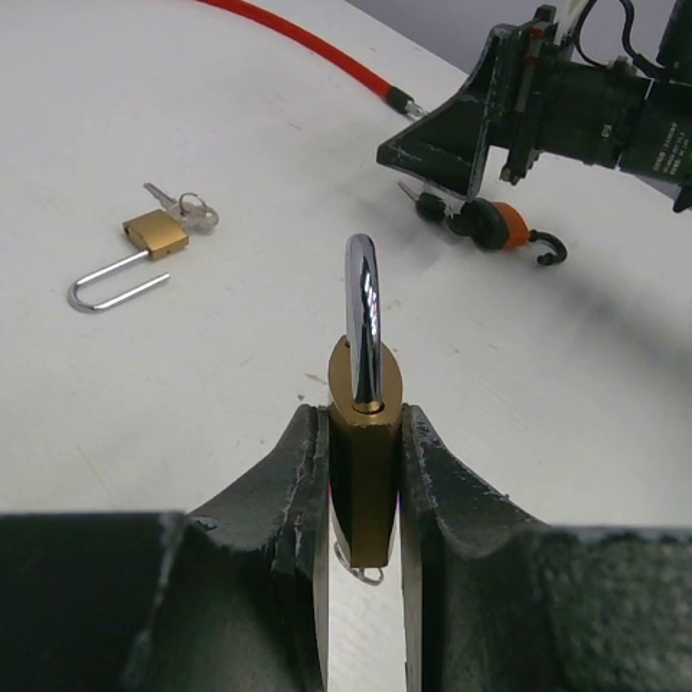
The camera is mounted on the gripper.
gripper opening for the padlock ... 0.6 inches
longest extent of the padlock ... 3.1 inches
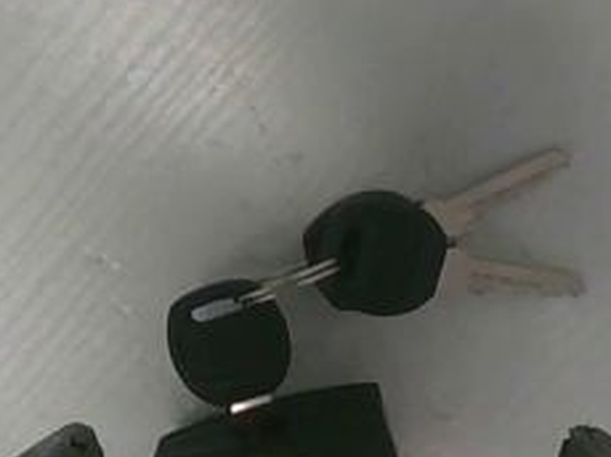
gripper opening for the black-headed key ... 0.9 inches
